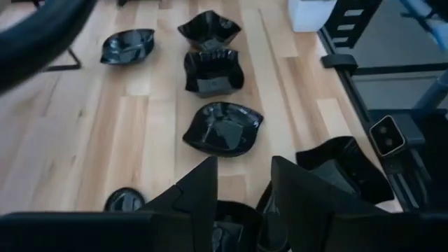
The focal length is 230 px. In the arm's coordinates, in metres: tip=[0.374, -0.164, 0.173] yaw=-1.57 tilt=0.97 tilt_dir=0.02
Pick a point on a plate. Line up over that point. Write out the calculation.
Plate: pixel (231, 234)
Where the gripper would land: (240, 236)
Error right in the picture ≈ -0.010 m
Error up in the picture ≈ 0.001 m
Picture right, in the arm's axes = (cos(yaw), sin(yaw)) = (cos(-1.57), sin(-1.57)) = (0.001, -1.000)
Picture up, in the arm's axes = (-sin(yaw), cos(yaw)) = (1.000, 0.001)
Move = error right · picture right + error up · picture up = -0.010 · (0.001, -1.000) + 0.001 · (1.000, 0.001) = (0.001, 0.010) m
New position = tip + move = (0.374, -0.164) + (0.001, 0.010) = (0.375, -0.154) m
Distance to move = √(0.001² + 0.010²) = 0.010 m
Already lined up (within 0.02 m)? 0.010 < 0.02, so yes
